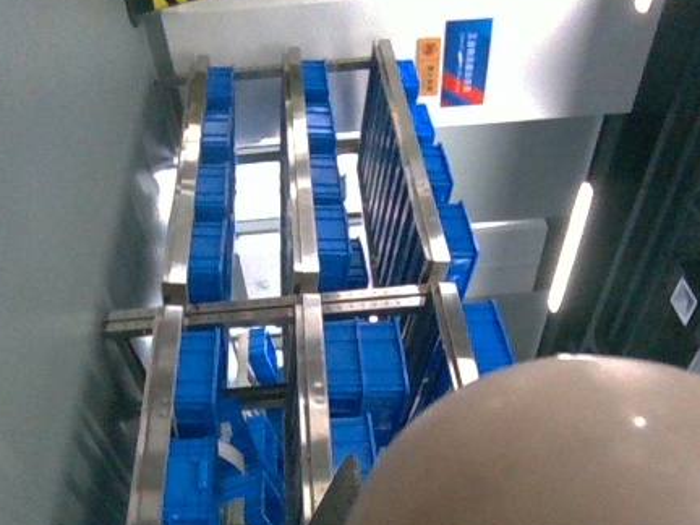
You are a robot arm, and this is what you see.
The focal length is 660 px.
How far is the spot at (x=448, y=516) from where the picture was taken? 7.5 cm
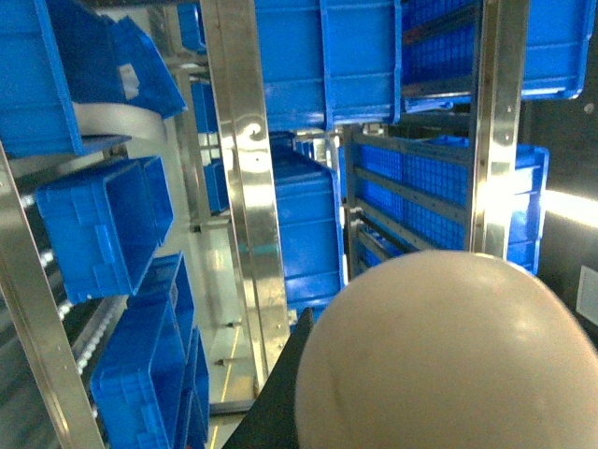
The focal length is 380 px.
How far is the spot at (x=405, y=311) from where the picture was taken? 7.6 cm
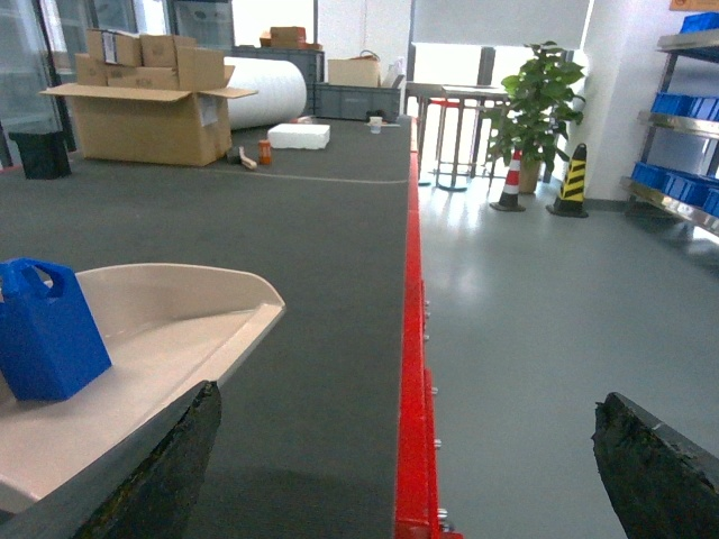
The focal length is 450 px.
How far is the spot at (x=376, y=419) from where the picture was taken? 50.0 cm
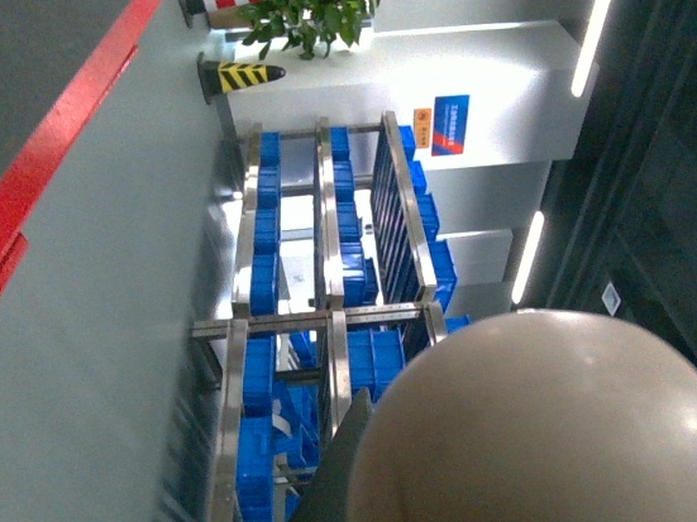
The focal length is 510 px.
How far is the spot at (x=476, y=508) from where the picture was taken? 6.6 cm
